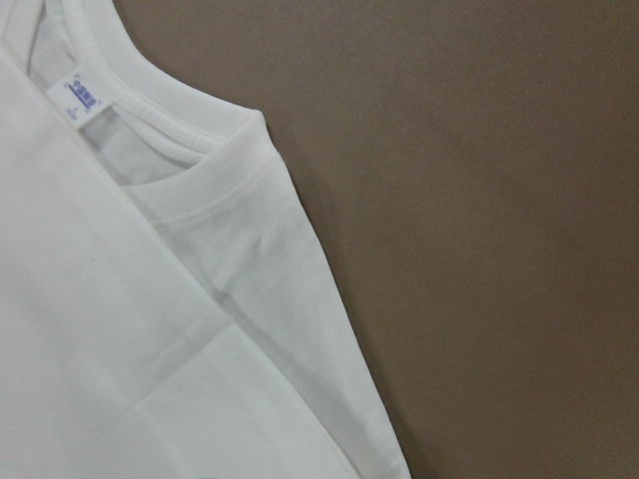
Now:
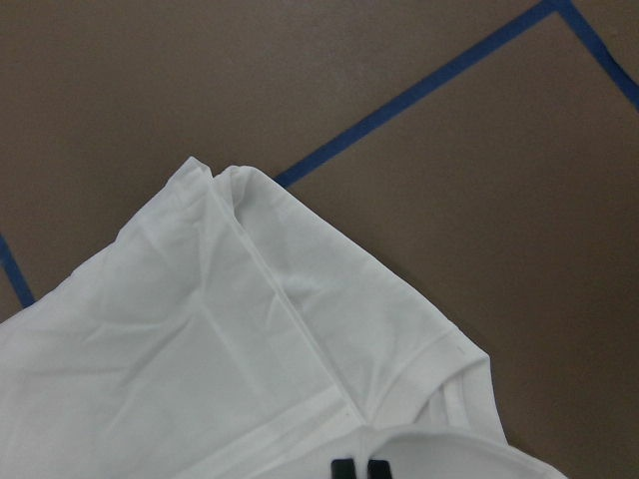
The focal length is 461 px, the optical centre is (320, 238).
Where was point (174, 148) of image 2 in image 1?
out of view
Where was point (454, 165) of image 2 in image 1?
out of view
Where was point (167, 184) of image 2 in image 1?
out of view
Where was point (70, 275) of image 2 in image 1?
out of view
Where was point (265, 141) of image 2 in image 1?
out of view
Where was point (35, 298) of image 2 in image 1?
out of view
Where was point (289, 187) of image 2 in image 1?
out of view
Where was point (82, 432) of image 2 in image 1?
out of view
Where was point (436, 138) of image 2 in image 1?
out of view
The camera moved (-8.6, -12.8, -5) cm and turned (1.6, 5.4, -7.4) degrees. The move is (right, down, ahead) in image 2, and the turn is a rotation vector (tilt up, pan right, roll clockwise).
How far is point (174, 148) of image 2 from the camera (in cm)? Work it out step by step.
Match in image 1: out of view, so can't triangulate
Depth by eye ≈ 30.6 cm
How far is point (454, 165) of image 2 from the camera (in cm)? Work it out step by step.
Match in image 1: out of view, so can't triangulate
Depth by eye ≈ 27.8 cm
